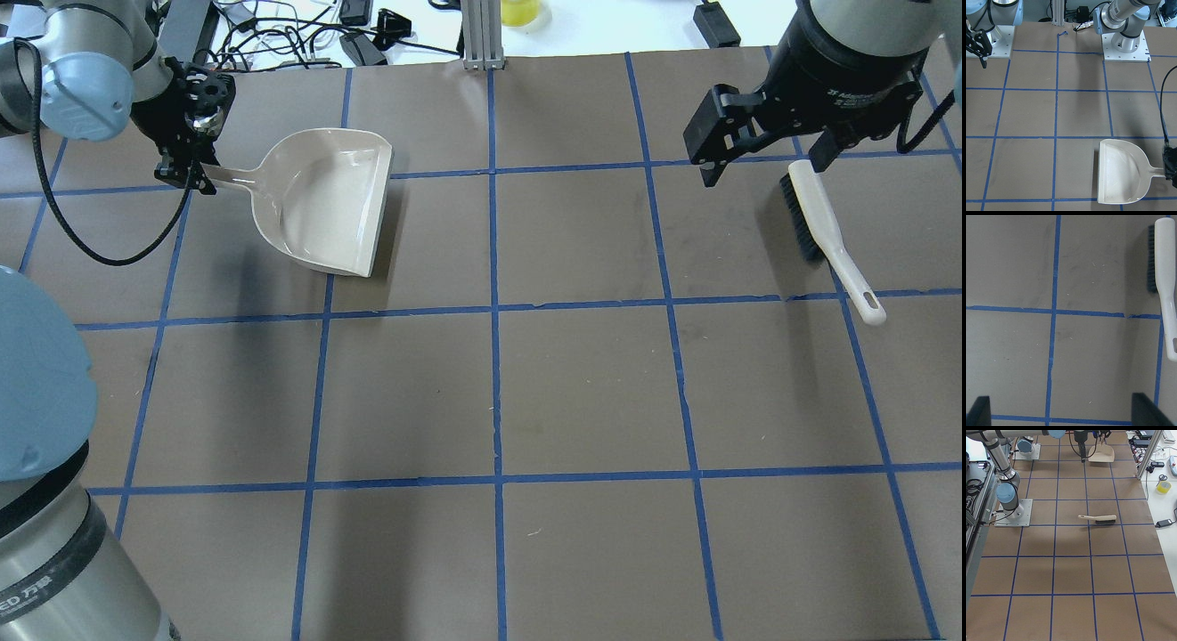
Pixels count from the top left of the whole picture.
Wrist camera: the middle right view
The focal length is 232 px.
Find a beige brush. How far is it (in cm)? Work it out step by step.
Position in the image: (1165, 270)
Endpoints: (1163, 218), (1171, 360)
Apparent size = √((1171 − 1163)² + (360 − 218)²) = 142 px
Physical size ≈ 27.2 cm
Depth = focal length × physical size / apparent size = 232 × 27.2 / 142 = 44.4 cm
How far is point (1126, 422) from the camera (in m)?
0.51
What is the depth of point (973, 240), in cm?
49.4
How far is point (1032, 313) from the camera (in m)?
0.50
